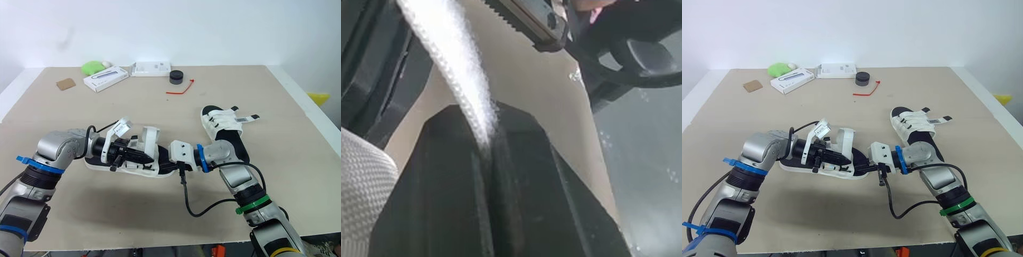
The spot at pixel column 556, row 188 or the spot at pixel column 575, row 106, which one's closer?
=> The spot at pixel column 556, row 188
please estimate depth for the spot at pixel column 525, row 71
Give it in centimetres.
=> Approx. 33.0 centimetres
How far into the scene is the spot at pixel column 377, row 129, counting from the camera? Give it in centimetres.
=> Approx. 12.1 centimetres
